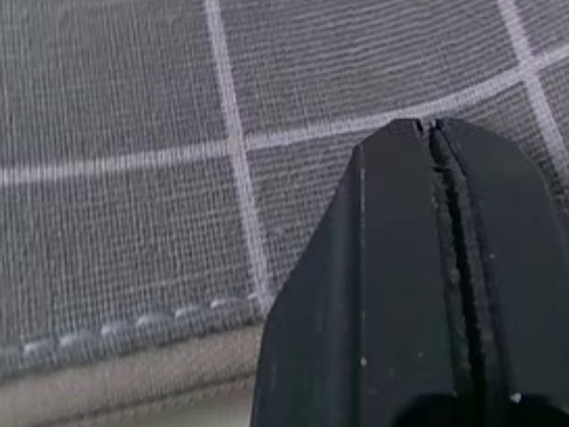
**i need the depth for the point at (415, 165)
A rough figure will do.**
It's about 3 in away.

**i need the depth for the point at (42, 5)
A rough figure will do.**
It's about 4 in away.

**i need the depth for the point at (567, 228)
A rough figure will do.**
It's about 3 in away.

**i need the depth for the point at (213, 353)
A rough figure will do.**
It's about 4 in away.

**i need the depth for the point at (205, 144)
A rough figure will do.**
It's about 4 in away.

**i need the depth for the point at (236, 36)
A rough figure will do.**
It's about 4 in away.

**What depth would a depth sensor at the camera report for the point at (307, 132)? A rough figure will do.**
4 in, roughly.

